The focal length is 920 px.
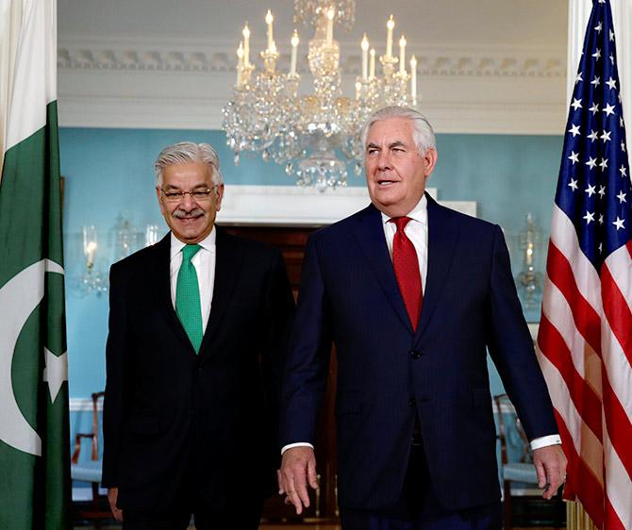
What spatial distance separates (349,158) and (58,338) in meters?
3.02

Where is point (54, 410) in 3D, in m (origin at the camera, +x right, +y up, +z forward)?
(-0.83, -0.46, 2.90)

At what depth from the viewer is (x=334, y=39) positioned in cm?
684

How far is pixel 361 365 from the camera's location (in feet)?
8.64

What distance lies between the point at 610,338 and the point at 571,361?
228mm

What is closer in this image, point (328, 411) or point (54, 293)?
point (54, 293)

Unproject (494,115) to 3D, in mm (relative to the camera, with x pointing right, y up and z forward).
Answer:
(1441, 1205, 7383)

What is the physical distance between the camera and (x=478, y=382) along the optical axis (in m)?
2.64

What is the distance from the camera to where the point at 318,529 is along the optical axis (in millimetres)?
6848

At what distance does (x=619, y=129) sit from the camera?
322cm

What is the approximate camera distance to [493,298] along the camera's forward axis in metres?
2.67

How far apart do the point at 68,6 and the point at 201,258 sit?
13.1 ft

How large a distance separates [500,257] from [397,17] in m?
4.13

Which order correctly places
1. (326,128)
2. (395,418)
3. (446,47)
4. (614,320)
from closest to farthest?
(395,418) < (614,320) < (326,128) < (446,47)

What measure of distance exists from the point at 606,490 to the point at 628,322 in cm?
55

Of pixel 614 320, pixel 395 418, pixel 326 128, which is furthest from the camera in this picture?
pixel 326 128

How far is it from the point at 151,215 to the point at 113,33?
4.68ft

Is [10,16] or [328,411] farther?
[328,411]

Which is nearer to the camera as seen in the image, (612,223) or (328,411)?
(612,223)

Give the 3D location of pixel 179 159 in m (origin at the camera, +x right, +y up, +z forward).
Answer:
(-0.45, 0.35, 3.03)

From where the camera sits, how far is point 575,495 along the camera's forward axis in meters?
3.17

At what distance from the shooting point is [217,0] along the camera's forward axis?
20.4 ft

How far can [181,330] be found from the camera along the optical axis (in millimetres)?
2992
